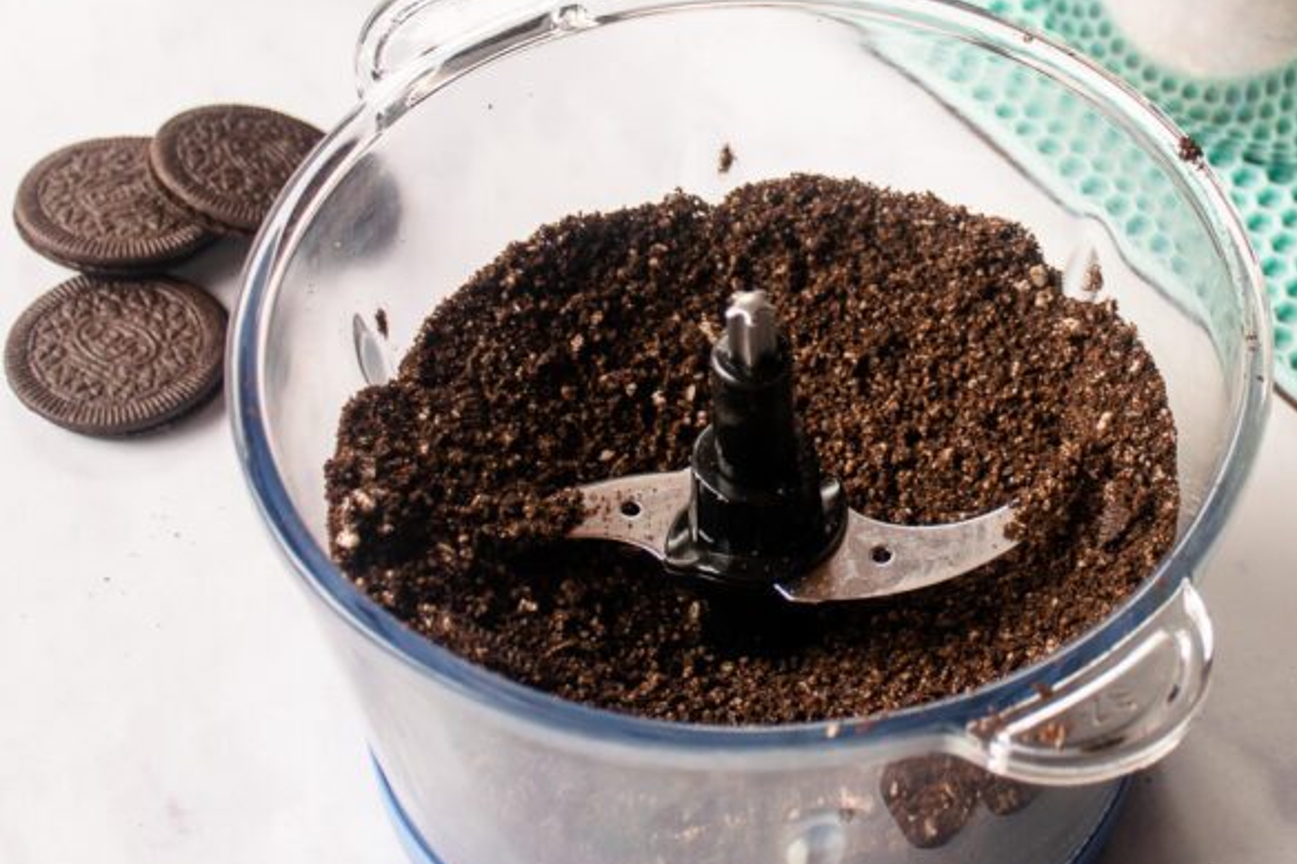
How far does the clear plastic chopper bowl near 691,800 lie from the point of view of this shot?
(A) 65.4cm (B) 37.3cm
A
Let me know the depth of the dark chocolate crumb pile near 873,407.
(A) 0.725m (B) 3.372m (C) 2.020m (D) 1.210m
A
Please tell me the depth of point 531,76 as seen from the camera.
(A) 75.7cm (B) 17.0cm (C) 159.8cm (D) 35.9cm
A
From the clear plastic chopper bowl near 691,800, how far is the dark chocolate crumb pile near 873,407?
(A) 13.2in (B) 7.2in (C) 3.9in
C
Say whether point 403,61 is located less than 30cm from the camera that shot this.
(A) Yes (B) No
B
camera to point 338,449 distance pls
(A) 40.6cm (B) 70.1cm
B
